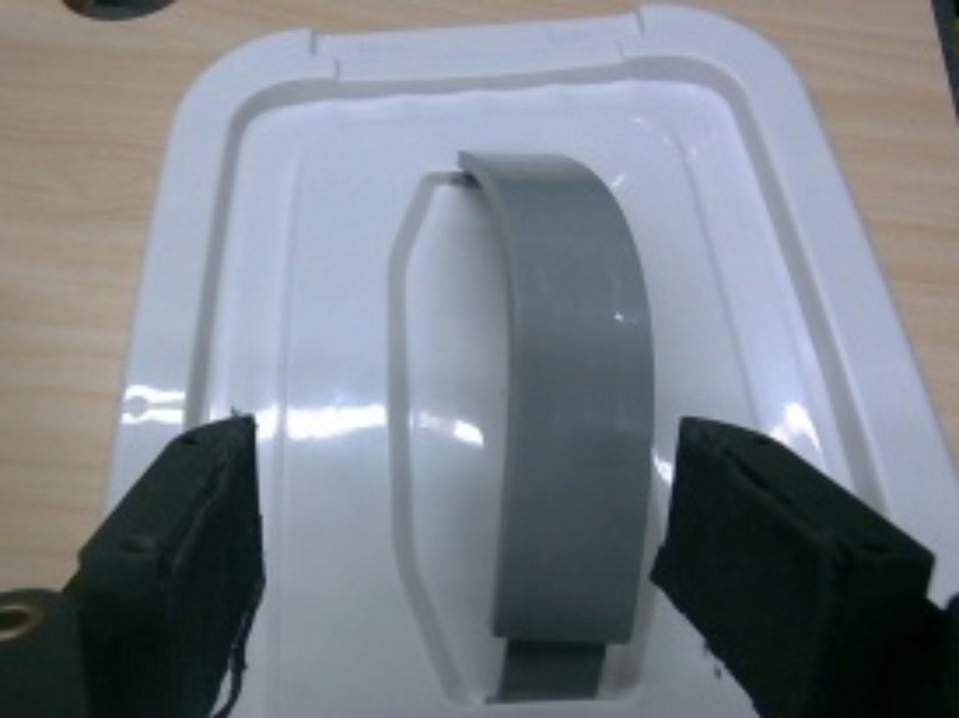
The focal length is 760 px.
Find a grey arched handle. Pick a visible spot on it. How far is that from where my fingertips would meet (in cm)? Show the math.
Where the fingertips would meet: at (461, 464), depth ≈ 11.2 cm
Grey arched handle: at (579, 404), depth ≈ 12.3 cm
Ahead = object depth − fingertip depth = 12.3 − 11.2 = 1.1 cm
Right of the fingertips ≈ 2.0 cm
Down from the fingertips ≈ -0.9 cm
Straight-line distance = √(ahead² + right² + down²) = √(1.1² + 2.0² + (-0.9)²) = 2.5 cm
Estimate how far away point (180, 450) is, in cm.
9.0
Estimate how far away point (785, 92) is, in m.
0.197
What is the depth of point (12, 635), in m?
0.063
